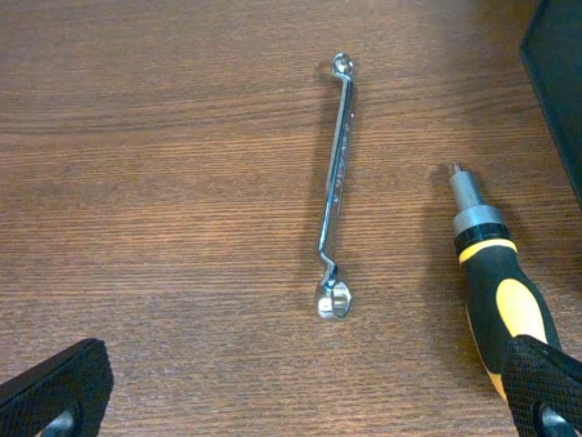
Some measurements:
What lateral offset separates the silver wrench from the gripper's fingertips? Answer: Should be 1.1 cm to the right.
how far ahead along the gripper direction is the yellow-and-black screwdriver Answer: 5.5 cm ahead.
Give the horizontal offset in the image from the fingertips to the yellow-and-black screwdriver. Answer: 7.6 cm to the right, roughly.
